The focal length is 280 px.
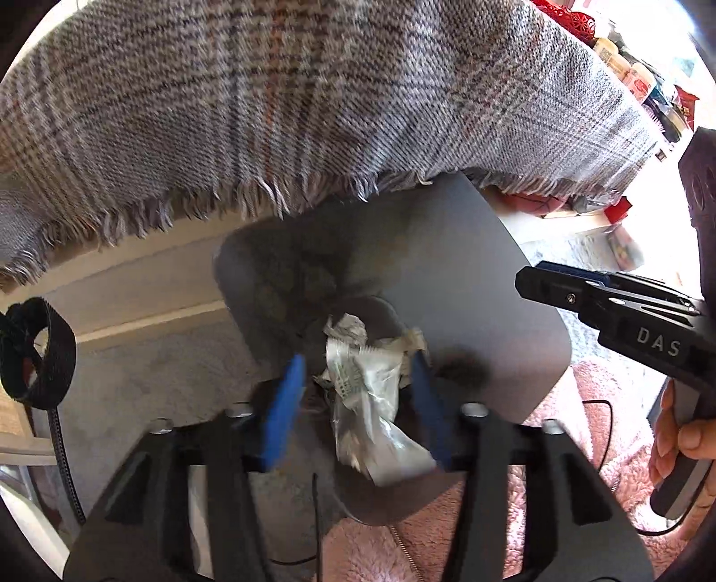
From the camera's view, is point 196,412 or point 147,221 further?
point 196,412

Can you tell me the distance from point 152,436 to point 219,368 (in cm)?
29.4

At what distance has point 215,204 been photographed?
137 millimetres

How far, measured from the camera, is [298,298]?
0.145 metres

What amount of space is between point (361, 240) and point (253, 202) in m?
0.068

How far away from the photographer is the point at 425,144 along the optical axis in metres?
0.148

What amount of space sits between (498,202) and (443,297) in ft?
1.327

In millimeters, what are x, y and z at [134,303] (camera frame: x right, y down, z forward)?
(-267, 18, 248)

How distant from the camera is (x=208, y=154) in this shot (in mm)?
107

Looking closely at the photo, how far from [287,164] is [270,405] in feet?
0.378

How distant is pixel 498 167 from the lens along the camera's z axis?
189 mm

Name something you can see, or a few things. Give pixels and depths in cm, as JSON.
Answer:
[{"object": "plaid cloth", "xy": [313, 98], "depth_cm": 10.0}, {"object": "white wrapper", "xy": [371, 403], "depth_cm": 11.2}, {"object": "dark bin", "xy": [447, 278], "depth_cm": 16.4}]

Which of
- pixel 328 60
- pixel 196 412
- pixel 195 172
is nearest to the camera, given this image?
pixel 328 60

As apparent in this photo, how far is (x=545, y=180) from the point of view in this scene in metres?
0.219

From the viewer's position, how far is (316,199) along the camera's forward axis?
0.160 meters

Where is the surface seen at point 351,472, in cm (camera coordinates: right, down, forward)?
(-0.4, 9.3, 11.8)

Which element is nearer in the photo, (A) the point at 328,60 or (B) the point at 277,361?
(A) the point at 328,60

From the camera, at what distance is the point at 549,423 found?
0.061 metres
